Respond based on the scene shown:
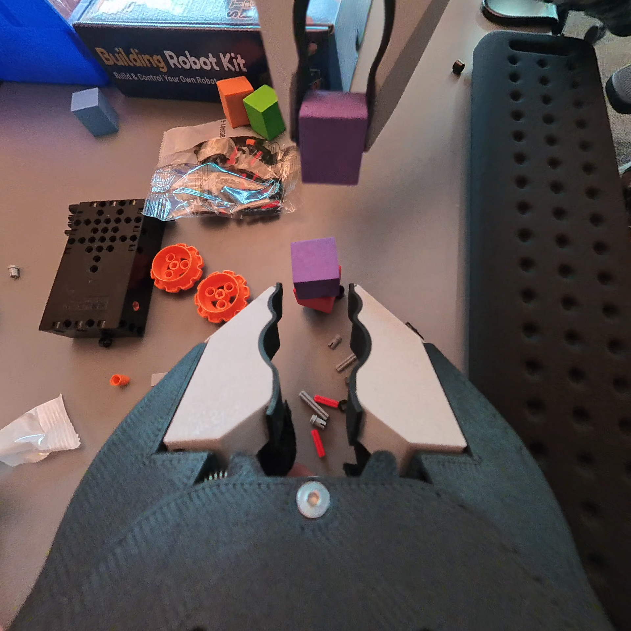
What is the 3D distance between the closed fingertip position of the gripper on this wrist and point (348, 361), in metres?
0.057

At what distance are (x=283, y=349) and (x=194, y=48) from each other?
0.857ft

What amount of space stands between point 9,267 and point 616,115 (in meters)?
1.944

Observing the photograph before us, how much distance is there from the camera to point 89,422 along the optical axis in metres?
0.180

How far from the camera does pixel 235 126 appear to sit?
0.240 metres

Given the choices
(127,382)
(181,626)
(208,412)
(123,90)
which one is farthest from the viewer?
(123,90)

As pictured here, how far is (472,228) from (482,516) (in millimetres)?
192

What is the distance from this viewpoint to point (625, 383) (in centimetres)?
14.6

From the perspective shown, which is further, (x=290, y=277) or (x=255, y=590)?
(x=290, y=277)

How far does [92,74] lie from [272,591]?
432 mm

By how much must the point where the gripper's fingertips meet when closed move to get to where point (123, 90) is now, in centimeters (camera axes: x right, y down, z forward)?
(-19.7, -21.4, 11.9)

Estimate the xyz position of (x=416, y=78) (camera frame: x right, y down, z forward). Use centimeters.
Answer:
(9.7, -22.8, 25.5)

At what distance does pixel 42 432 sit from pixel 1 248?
0.569ft

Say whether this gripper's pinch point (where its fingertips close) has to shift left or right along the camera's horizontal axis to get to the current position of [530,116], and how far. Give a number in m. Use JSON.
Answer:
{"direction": "right", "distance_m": 0.165}

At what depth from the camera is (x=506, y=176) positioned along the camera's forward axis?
0.617 ft

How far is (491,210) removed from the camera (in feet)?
0.603

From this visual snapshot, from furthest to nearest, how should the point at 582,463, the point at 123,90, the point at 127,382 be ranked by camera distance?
the point at 123,90 > the point at 127,382 > the point at 582,463

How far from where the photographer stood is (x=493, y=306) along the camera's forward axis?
16.5 centimetres

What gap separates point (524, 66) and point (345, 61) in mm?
148

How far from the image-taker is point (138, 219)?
0.663ft

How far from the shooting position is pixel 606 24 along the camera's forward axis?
24.0 centimetres

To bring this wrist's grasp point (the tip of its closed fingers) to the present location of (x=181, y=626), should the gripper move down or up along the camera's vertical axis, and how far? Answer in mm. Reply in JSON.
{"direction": "down", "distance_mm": 58}

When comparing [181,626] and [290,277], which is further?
[290,277]

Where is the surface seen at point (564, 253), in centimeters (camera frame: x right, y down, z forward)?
(15.9, -4.0, 16.9)

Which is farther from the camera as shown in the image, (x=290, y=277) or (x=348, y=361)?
(x=290, y=277)

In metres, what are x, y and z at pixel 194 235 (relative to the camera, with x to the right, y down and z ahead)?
(-0.101, -0.066, 0.220)

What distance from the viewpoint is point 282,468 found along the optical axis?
161 millimetres
